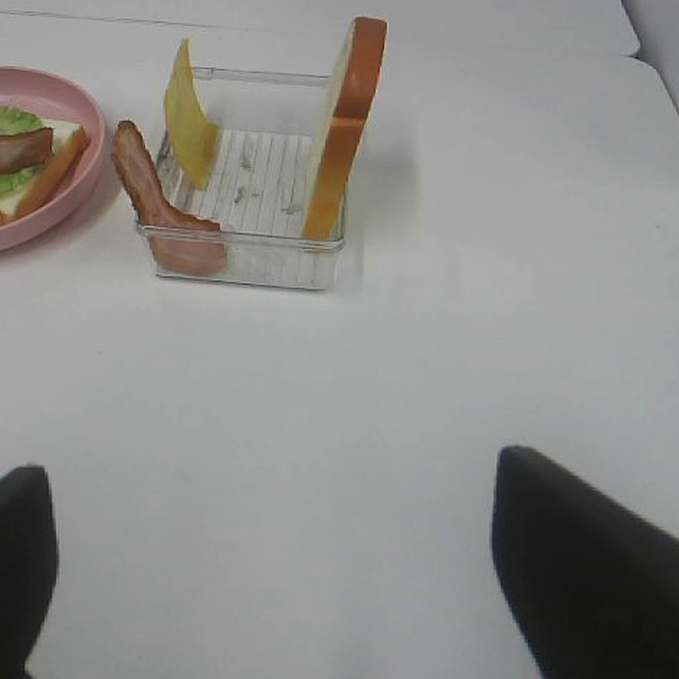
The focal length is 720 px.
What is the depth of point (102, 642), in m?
0.334
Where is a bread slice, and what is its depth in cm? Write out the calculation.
Position in the image: (354, 79)
Endpoints: (323, 122), (360, 134)
Size in pixels = sqrt((360 - 323)^2 + (134 - 122)^2) = 39 px
Physical size ≈ 2.4 cm
Depth = focal length * physical size / size in pixels = 720 * 2.4 / 39 = 44.3 cm
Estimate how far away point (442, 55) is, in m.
0.666
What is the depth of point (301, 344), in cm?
44.8
